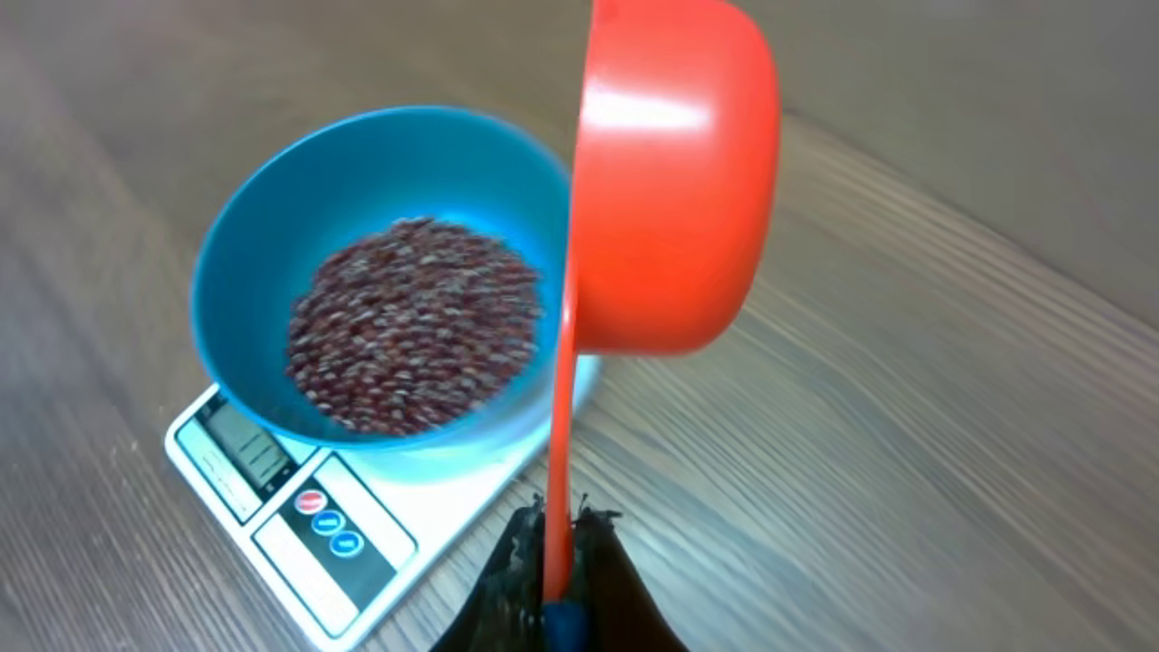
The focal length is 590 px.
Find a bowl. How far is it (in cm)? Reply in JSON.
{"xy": [408, 162], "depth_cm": 30.4}
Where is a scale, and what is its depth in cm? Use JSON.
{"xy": [339, 518], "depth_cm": 28.2}
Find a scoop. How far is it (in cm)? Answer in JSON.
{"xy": [678, 142], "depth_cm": 9.1}
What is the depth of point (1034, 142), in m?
0.401
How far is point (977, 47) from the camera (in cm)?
44.7
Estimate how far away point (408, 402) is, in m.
0.273
